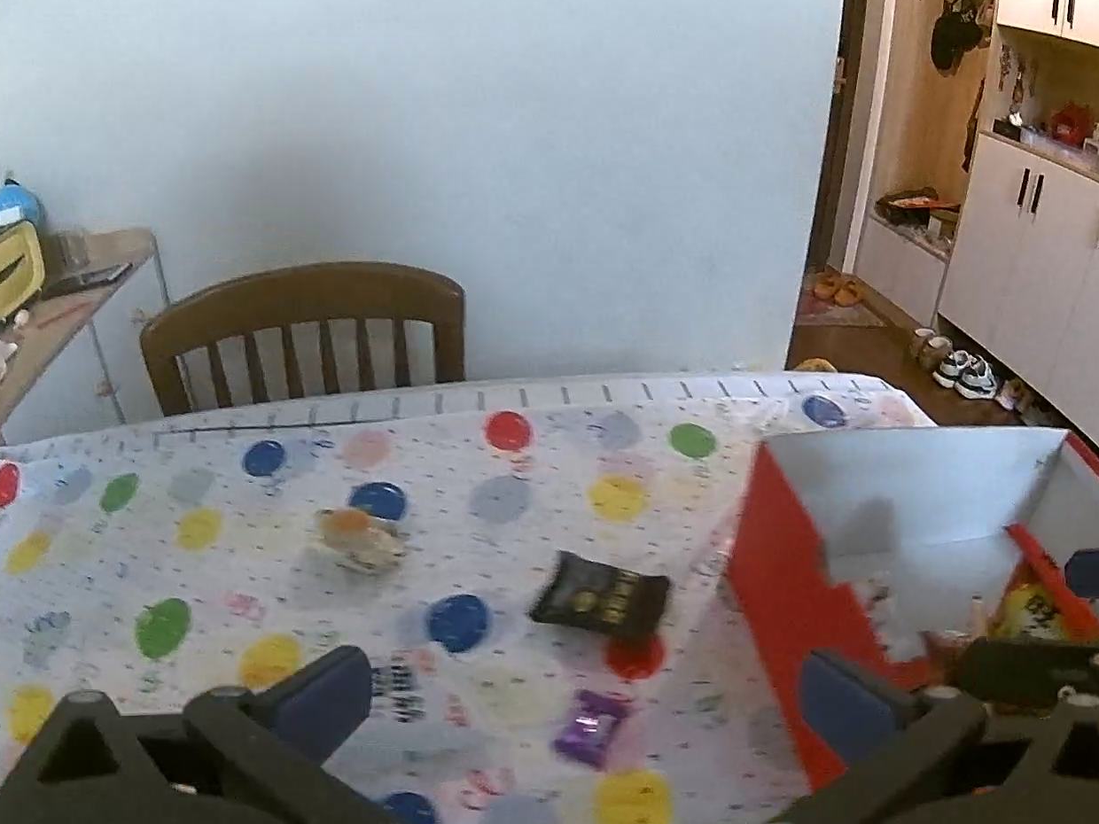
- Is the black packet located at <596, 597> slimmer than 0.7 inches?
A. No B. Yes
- A
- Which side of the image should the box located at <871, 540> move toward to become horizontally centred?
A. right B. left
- B
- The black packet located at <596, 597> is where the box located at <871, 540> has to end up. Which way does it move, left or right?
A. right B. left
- B
